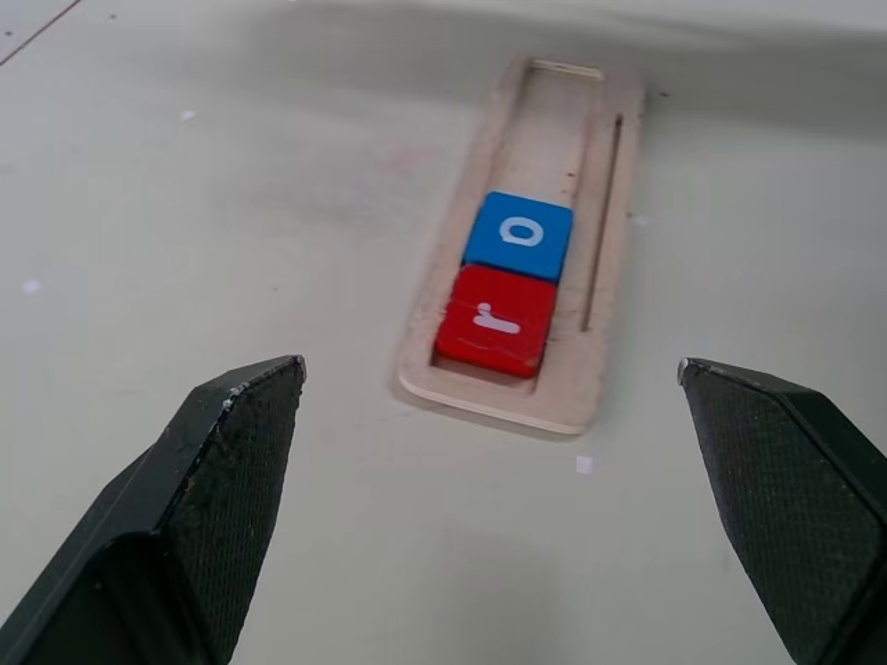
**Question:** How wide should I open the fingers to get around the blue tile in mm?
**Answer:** Width-wise, the blue tile comes in at 30 millimeters.

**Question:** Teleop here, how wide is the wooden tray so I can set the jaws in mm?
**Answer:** To fit around the wooden tray, the fingers should spread 60 millimeters.

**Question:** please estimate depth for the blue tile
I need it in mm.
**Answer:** Looking through the camera, the blue tile is about 179 millimeters away.

